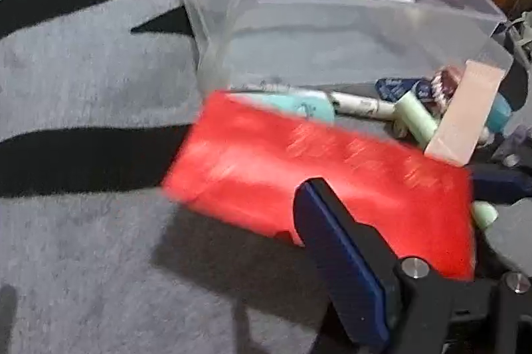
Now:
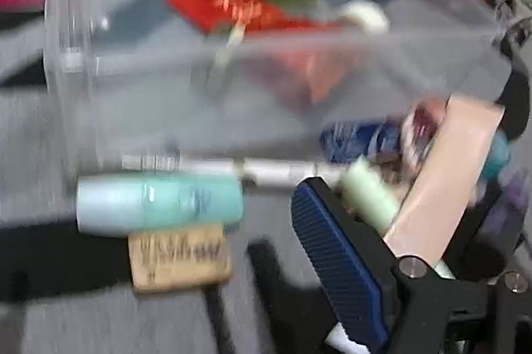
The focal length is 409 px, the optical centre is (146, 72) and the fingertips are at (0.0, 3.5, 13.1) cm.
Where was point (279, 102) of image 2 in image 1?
[347, 59]
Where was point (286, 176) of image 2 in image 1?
[359, 103]
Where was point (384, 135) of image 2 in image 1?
[420, 87]
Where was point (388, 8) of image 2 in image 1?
[420, 3]
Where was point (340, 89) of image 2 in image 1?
[387, 56]
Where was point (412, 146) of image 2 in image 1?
[441, 93]
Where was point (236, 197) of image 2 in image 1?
[330, 110]
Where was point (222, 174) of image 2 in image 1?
[318, 96]
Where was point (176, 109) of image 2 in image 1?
[282, 54]
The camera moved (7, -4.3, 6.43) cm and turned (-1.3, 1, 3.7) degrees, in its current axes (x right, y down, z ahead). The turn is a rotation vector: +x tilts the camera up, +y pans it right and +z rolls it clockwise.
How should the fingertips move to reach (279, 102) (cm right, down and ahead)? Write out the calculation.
In image 1: (347, 59)
Lens distortion: too large to triangulate
Depth by eye ~ 18.1 cm
Right of the camera ~ 6.1 cm
Down from the camera ~ 1.4 cm
From the fingertips = (right, down, depth) - fingertips = (6.1, 1.4, 18.1) - (0.0, 3.5, 13.1) = (6.1, -2.1, 5.0) cm
Would the fingertips close on that exact spot? no
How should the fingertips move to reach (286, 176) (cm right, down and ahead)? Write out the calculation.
In image 1: (359, 103)
Lens distortion: significant, but it mostly cancels in the depth
With the camera's turn undone = (359, 103) rotated by (1.3, -1, -3.7) degrees = (351, 80)
Shift in y = 80 - 176 = -96 px
Pixels from centre = 80 - 72 = 8 px
Depth = (focal length * move down - pixels from centre * move ahead) / shift = (409 * (-4.3) - 8 * 6.43) / (-96) = (-1758.7 - 51.44) / (-96) = -1810.14 / (-96) = 18.9 cm
Right of the camera ~ 6.9 cm
Down from the camera ~ 5.1 cm
From the fingertips = (right, down, depth) - fingertips = (6.9, 5.1, 18.9) - (0.0, 3.5, 13.1) = (6.9, 1.6, 5.8) cm
Would the fingertips close on that exact spot? no
